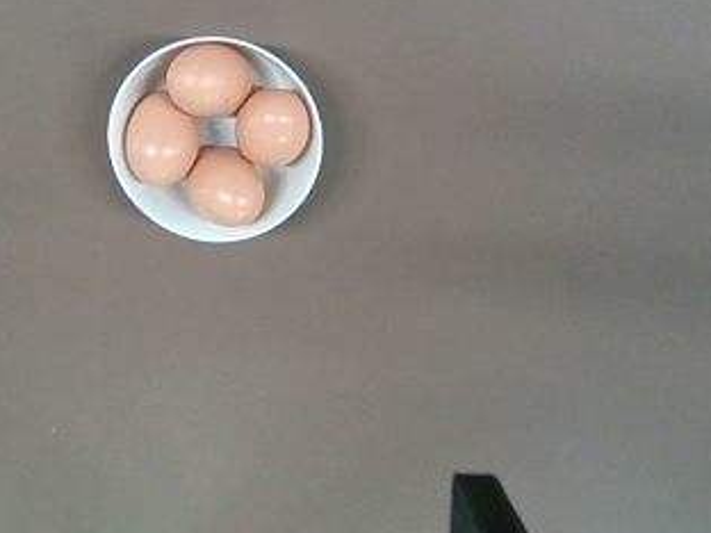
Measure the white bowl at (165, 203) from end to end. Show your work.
Physical span ≈ 11.9 cm
Opposite edges: (141, 64), (291, 214)
Span in the image = √((291 − 141)² + (214 − 64)²) = 212 px
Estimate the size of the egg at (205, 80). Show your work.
Physical span ≈ 4.5 cm
Opposite edges: (167, 80), (251, 80)
Span in the image = 251 − 167 = 84 px
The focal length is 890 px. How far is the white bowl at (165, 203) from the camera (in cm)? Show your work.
Distance from the camera = focal length × physical span ÷ span in the image = 890 × 11.9 ÷ 212 = 50.0 cm
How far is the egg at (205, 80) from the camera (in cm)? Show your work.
Distance from the camera = focal length × physical span ÷ span in the image = 890 × 4.5 ÷ 84 = 47.7 cm
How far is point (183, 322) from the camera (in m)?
0.580
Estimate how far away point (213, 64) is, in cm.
47.0
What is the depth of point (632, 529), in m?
0.612
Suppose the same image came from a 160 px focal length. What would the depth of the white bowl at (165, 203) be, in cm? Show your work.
Distance from the camera = focal length × physical span ÷ span in the image = 160 × 11.9 ÷ 212 = 9.0 cm
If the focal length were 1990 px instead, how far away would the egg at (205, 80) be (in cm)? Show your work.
Distance from the camera = focal length × physical span ÷ span in the image = 1990 × 4.5 ÷ 84 = 106.6 cm
